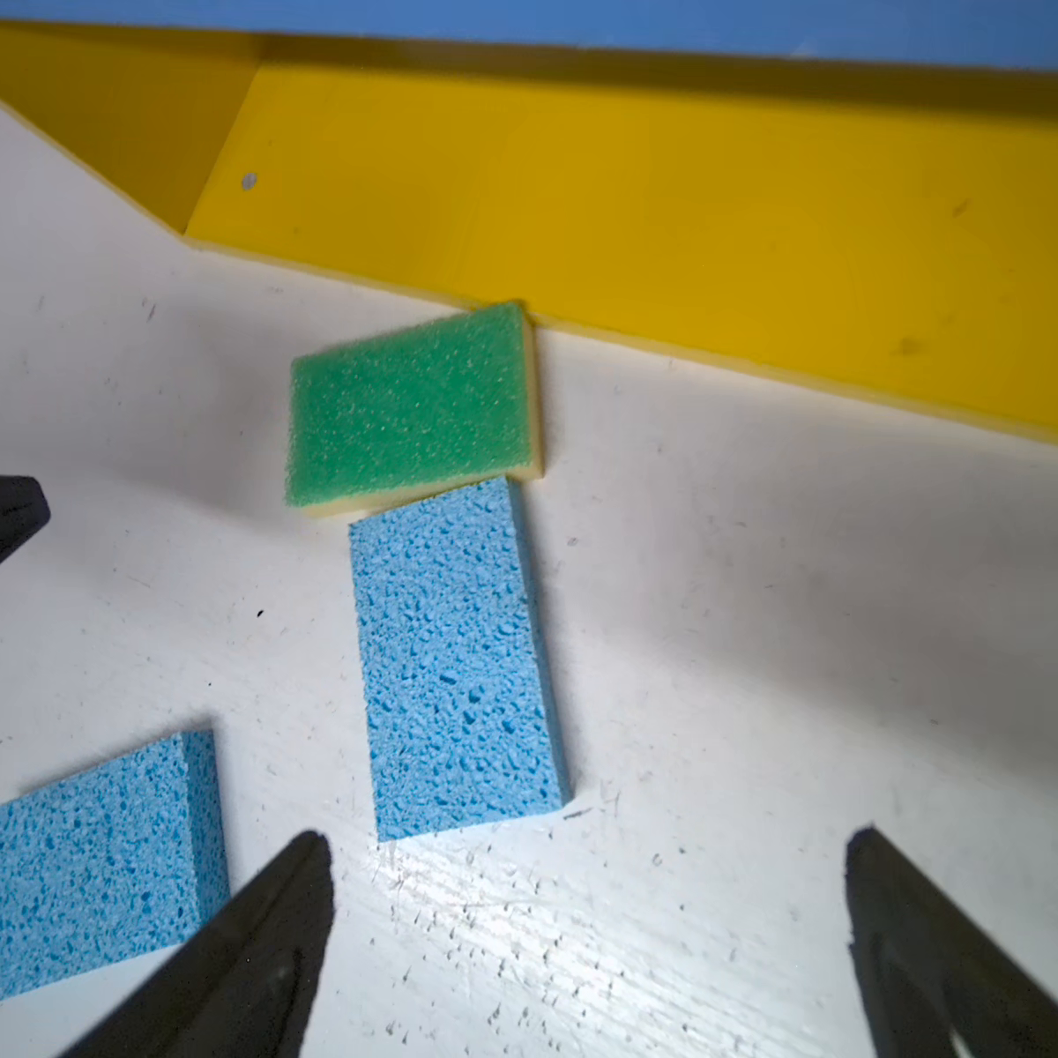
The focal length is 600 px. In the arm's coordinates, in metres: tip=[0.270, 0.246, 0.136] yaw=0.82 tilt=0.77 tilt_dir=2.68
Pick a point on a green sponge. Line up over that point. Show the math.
Green sponge: pixel (413, 406)
Where the gripper would land: (681, 765)
Gap right in the picture ≈ -0.105 m
Gap up in the picture ≈ 0.135 m
Picture right, in the arm's axes = (cos(yaw), sin(yaw)) = (cos(0.82), sin(0.82)) = (0.682, 0.731)
Picture up, in the arm's axes = (-sin(yaw), cos(yaw)) = (-0.731, 0.682)
Move = gap right × picture right + gap up × picture up = -0.105 × (0.682, 0.731) + 0.135 × (-0.731, 0.682) = (-0.170, 0.015) m
Goal = tip + move = (0.270, 0.246) + (-0.170, 0.015) = (0.100, 0.261) m
Distance to move = √((-0.170)² + 0.015²) = 0.171 m
Lined up to begin with (within 0.02 m)? 0.171 ≥ 0.02, so no
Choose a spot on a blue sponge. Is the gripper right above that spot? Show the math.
Blue sponge: pixel (101, 853)
Where the gripper would land: (681, 765)
Gap right in the picture ≈ -0.247 m
Gap up in the picture ≈ -0.037 m
Picture right, in the arm's axes = (cos(yaw), sin(yaw)) = (cos(0.82), sin(0.82)) = (0.682, 0.731)
Picture up, in the arm's axes = (-sin(yaw), cos(yaw)) = (-0.731, 0.682)
Move = gap right × picture right + gap up × picture up = -0.247 × (0.682, 0.731) + (-0.037) × (-0.731, 0.682) = (-0.141, -0.206) m
Goal = tip + move = (0.270, 0.246) + (-0.141, -0.206) = (0.129, 0.040) m
Distance to move = √((-0.141)² + (-0.206)²) = 0.250 m
Lined up (within 0.02 m)? 0.250 ≥ 0.02, so no
